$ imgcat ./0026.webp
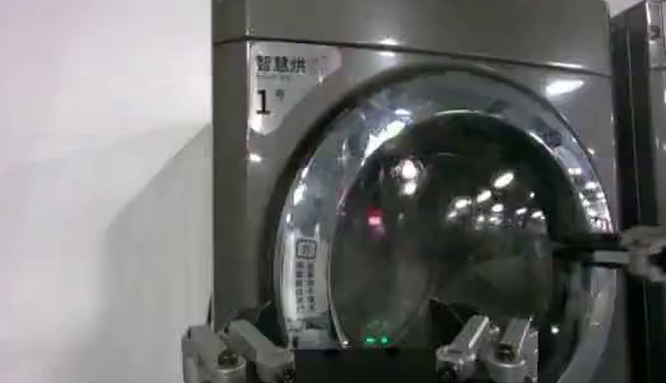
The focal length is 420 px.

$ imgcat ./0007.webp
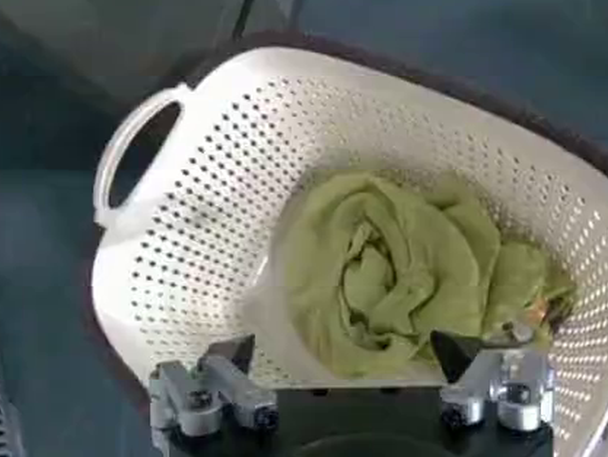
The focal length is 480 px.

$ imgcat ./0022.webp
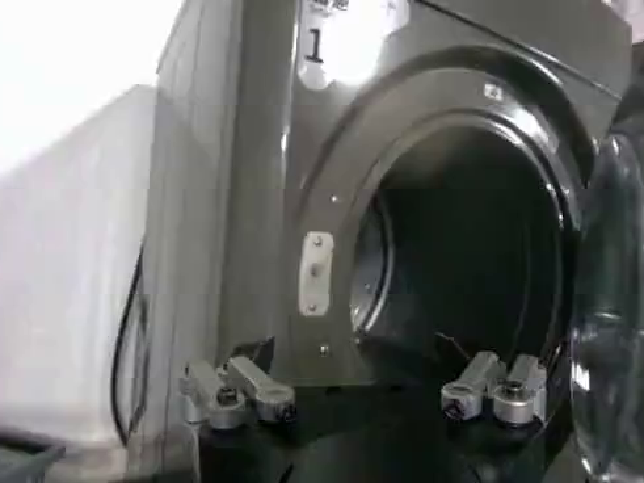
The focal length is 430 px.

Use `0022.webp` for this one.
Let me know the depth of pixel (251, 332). 16.5 inches
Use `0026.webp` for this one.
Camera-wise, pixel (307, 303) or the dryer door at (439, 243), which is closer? pixel (307, 303)
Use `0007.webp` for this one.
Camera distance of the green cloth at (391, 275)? 20.8 inches
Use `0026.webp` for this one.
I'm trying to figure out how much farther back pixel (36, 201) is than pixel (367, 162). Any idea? 22.3 inches
